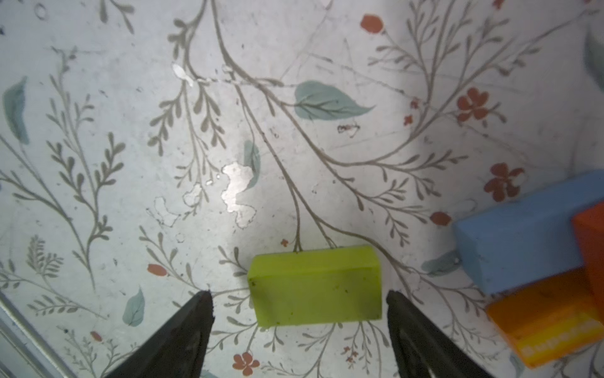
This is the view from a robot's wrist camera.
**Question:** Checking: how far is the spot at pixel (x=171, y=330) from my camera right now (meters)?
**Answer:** 0.069 m

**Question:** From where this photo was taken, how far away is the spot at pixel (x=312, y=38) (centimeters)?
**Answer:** 8.0 cm

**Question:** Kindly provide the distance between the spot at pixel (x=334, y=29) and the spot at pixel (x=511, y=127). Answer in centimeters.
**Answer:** 8.1 cm

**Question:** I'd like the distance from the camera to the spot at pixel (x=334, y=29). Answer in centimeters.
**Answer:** 7.9 cm

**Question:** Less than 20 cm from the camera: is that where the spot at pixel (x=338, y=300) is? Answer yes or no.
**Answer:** yes

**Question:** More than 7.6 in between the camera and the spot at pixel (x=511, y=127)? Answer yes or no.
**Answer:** no

